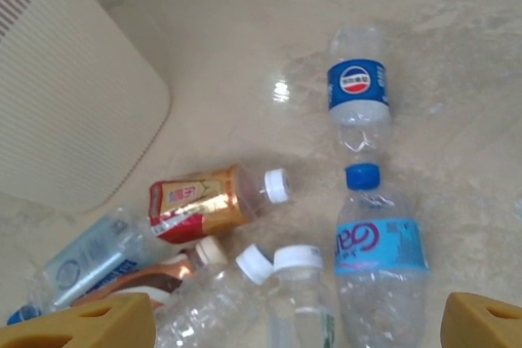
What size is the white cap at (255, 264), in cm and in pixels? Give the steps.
Physical span ≈ 3.0 cm
Opposite edges: (243, 252), (268, 277)
Span in pixels = √((268 - 243)² + (277 - 252)²) = 35 px
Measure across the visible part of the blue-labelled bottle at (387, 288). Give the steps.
Physical span ≈ 6.5 cm
Opposite edges: (337, 288), (425, 288)
Span in pixels = 425 - 337 = 88 px
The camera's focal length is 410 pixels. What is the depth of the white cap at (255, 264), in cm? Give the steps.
Depth = focal length × physical span / span in pixels = 410 × 3.0 / 35 = 35.1 cm
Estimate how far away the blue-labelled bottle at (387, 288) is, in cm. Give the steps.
Depth = focal length × physical span / span in pixels = 410 × 6.5 / 88 = 30.3 cm
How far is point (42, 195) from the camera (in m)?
0.417
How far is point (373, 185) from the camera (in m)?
0.349
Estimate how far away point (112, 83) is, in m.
0.409
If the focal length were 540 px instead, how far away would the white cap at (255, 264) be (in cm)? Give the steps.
Depth = focal length × physical span / span in pixels = 540 × 3.0 / 35 = 46.3 cm
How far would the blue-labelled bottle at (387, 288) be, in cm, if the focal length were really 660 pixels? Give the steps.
Depth = focal length × physical span / span in pixels = 660 × 6.5 / 88 = 48.8 cm
